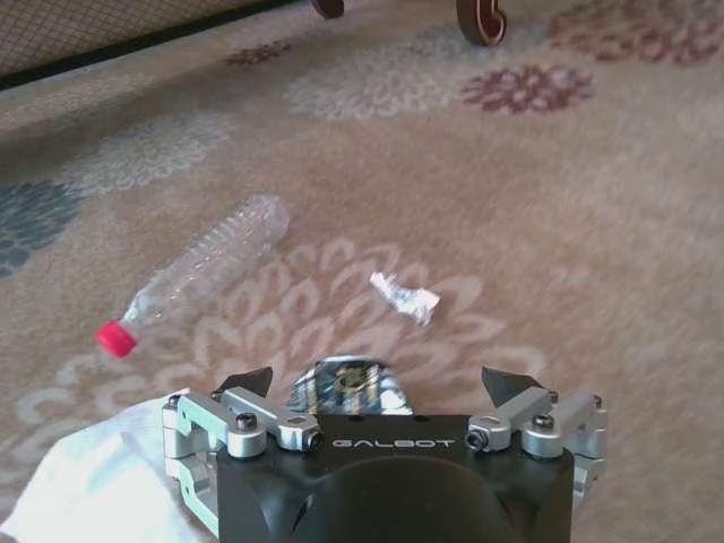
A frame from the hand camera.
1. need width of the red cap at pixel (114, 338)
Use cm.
I'd say 3.1 cm.
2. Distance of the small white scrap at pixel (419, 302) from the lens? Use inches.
The camera is 15.5 in from the small white scrap at pixel (419, 302).
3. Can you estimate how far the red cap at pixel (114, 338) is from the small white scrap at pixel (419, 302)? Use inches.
roughly 10.5 in
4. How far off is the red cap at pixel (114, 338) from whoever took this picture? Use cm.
The red cap at pixel (114, 338) sits about 38.1 cm away.
